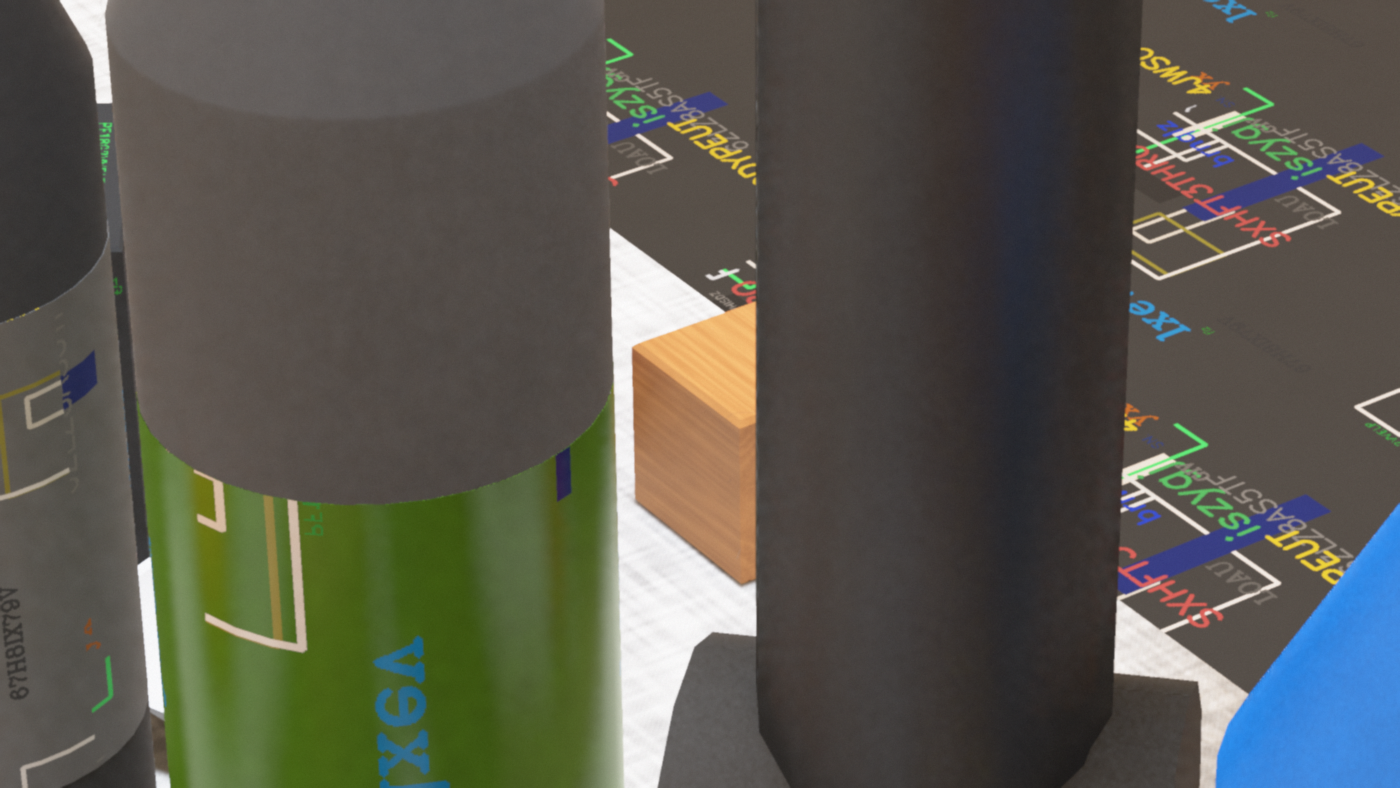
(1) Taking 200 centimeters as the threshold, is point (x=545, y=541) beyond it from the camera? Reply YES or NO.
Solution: NO
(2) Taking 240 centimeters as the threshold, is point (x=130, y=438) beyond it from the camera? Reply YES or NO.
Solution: NO
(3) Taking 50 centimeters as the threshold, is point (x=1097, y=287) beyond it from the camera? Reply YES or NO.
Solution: YES
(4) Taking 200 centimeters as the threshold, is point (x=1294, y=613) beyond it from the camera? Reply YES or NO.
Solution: YES
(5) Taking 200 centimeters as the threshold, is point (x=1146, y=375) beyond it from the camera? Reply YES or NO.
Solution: YES
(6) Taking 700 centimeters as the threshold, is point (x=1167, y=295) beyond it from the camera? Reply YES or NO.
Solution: NO
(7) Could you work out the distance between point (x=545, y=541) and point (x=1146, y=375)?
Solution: 200.5 centimeters
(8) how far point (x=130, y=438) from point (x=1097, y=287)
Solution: 44.0 centimeters
